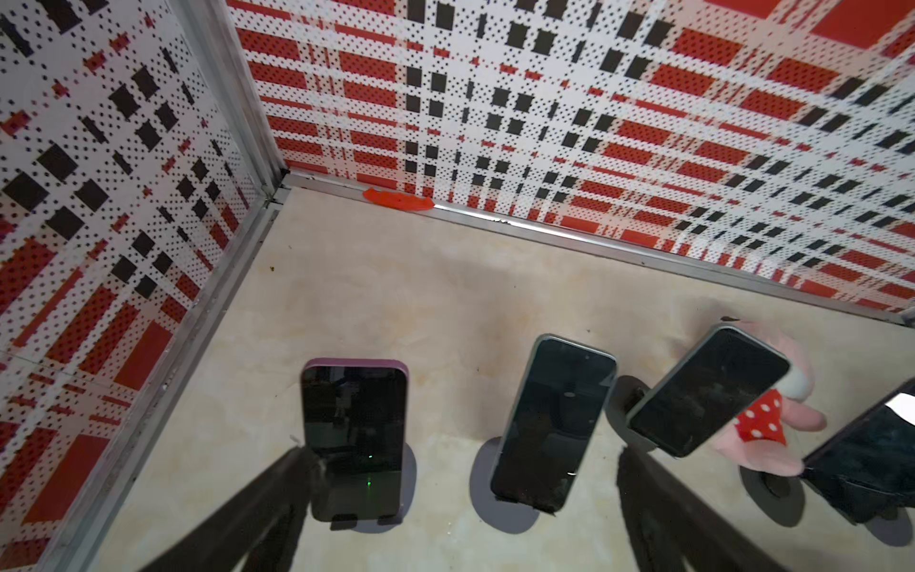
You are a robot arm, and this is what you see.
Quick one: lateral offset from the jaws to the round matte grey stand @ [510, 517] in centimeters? right: 5.0
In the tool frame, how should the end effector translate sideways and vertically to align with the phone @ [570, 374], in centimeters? right: 9.0 / down: 9.4
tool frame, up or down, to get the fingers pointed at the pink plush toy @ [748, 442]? down
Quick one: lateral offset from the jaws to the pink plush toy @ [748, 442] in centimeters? right: 32.9
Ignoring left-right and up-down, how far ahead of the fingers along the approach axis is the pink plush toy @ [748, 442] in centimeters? 18.8
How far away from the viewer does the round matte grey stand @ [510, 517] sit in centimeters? 33.9
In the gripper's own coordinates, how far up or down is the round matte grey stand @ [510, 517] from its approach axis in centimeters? down: 27.1
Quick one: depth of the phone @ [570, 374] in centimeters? 26.5
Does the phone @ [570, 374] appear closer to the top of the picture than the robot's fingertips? yes
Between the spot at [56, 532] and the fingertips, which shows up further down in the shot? the spot at [56, 532]
